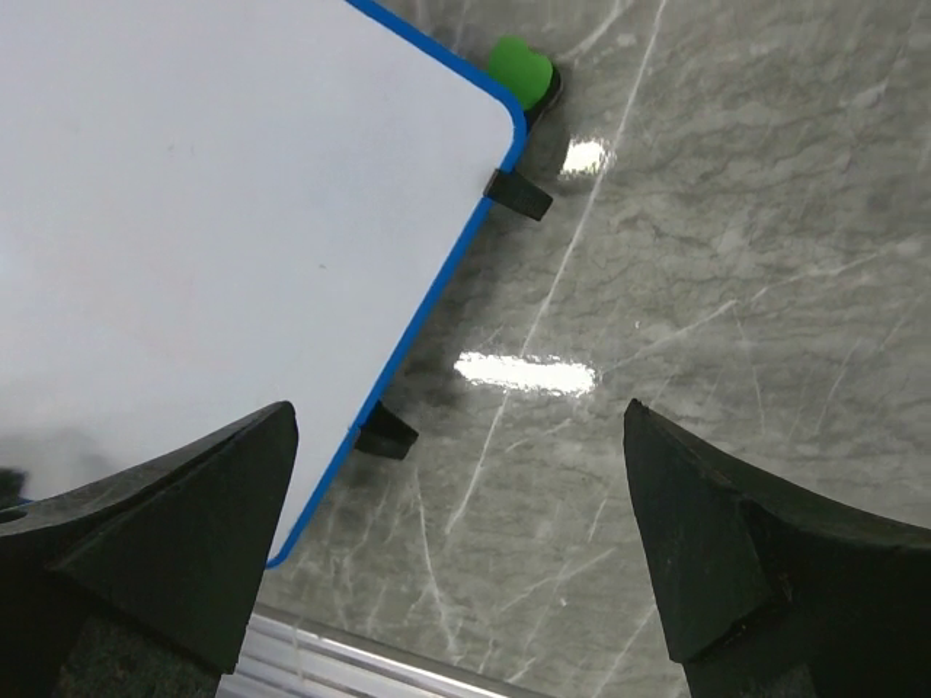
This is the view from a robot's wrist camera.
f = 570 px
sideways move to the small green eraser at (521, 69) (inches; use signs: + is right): 1
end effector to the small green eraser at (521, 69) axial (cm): 19
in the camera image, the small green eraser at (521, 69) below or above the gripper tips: above
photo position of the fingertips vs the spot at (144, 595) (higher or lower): higher
